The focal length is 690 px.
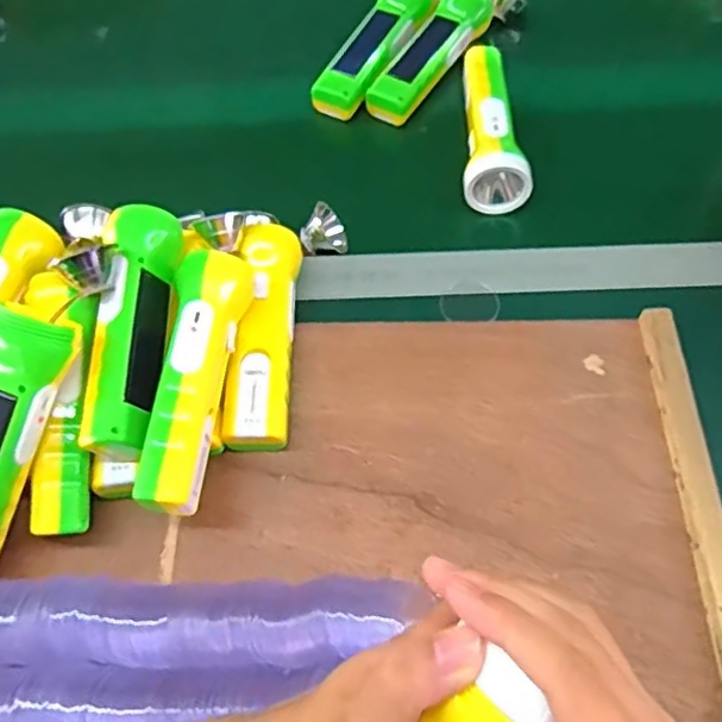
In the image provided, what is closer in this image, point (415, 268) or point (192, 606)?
point (192, 606)

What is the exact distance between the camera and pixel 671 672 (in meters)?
0.39

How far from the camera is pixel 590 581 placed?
414 mm

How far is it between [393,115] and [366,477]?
0.34m

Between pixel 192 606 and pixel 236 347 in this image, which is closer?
pixel 192 606

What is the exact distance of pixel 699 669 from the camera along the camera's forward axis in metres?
0.39

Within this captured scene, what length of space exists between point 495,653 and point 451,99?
1.753 ft

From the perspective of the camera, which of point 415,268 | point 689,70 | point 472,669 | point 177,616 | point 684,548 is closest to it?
point 472,669

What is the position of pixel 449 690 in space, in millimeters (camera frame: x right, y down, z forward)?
(30, 111, 233)

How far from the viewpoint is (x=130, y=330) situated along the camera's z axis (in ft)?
1.39

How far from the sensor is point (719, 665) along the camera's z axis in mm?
381

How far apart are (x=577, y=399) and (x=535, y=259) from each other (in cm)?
12.3

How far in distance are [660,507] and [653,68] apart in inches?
19.99

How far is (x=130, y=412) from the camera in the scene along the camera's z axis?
1.329 feet

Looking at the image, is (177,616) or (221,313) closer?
(177,616)

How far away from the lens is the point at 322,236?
54.5cm

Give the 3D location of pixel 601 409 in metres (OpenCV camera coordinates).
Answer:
(0.164, 0.033, 0.466)

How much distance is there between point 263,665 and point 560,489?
0.21 meters

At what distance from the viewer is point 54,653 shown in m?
0.37

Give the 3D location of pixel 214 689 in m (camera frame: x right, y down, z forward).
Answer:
(-0.077, 0.173, 0.363)

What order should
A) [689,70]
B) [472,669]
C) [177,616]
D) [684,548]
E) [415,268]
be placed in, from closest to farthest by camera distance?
[472,669] → [177,616] → [684,548] → [415,268] → [689,70]

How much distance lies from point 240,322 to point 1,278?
0.15 meters

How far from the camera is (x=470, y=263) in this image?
53.1 cm
